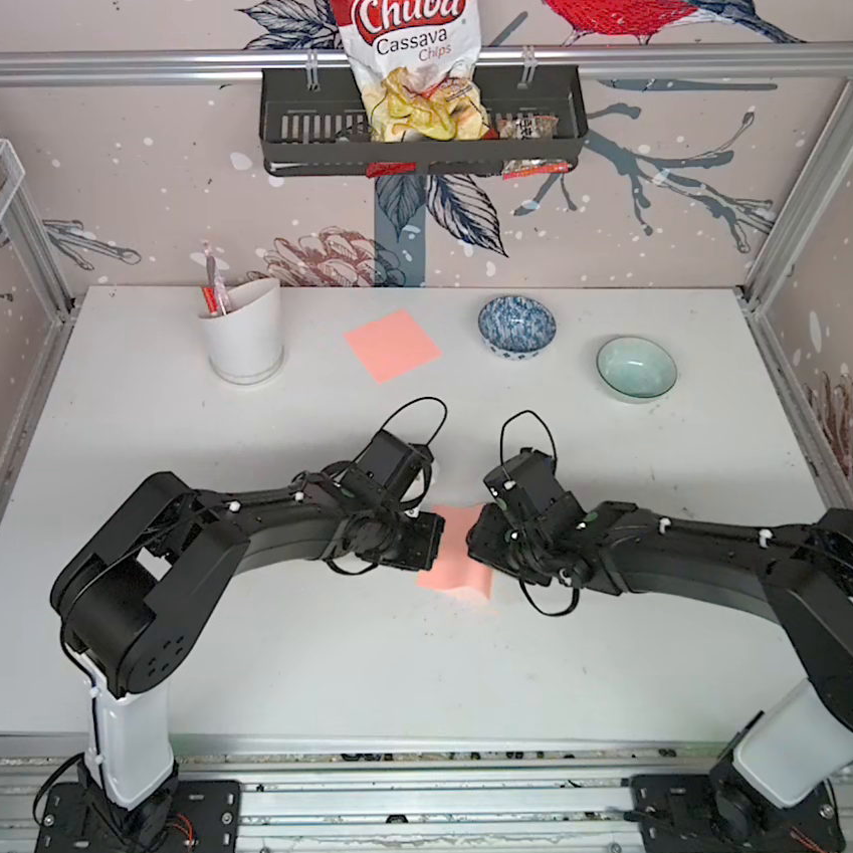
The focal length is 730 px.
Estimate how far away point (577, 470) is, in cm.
65.3
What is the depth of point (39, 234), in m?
1.169
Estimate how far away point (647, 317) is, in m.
1.207
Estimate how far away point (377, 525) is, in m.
0.742
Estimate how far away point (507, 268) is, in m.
1.256
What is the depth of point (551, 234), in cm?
122.0
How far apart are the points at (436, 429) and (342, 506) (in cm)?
21.0
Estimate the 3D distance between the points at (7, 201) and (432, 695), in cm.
78.5
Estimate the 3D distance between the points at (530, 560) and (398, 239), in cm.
62.3
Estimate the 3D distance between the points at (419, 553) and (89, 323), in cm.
72.4
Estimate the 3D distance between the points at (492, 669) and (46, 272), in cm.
91.5
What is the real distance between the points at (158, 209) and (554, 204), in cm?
63.1
